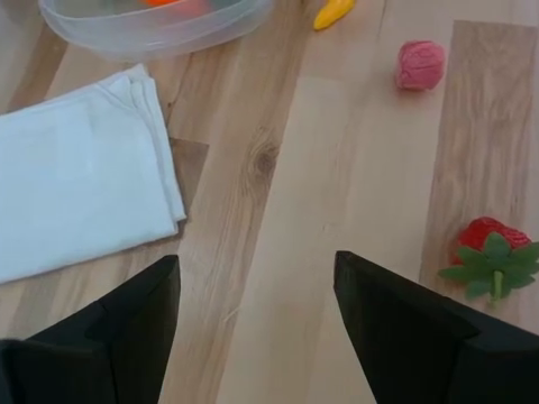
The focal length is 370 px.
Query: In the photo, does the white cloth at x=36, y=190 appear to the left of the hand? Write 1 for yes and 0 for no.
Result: 1
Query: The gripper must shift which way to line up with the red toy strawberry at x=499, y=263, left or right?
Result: For the red toy strawberry at x=499, y=263, it's right.
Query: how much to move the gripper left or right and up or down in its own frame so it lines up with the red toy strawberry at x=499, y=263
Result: Shift 118mm right and 26mm down.
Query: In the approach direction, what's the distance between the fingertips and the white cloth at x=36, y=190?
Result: It's 134mm.
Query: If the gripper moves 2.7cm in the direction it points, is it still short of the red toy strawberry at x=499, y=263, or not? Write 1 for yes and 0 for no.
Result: 1
